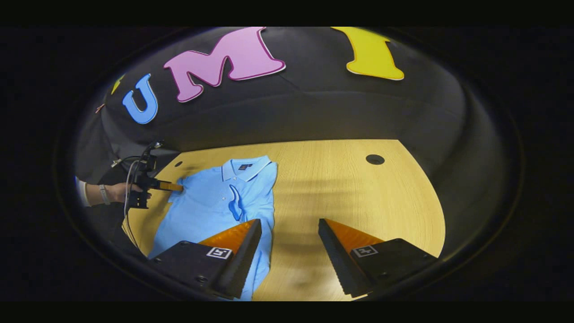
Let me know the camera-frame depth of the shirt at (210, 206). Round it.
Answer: 33 cm
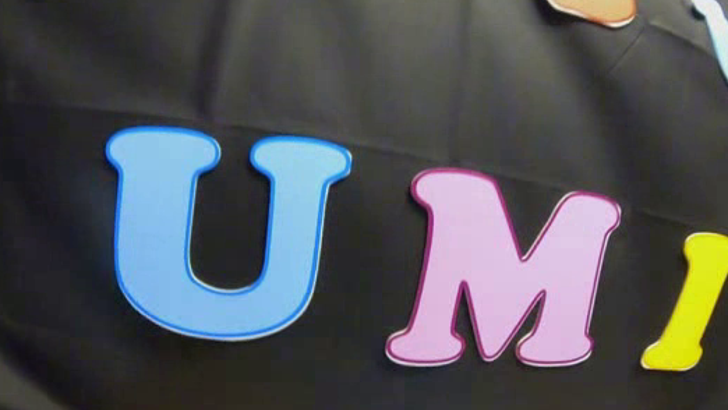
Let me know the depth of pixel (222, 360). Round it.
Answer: 59 cm
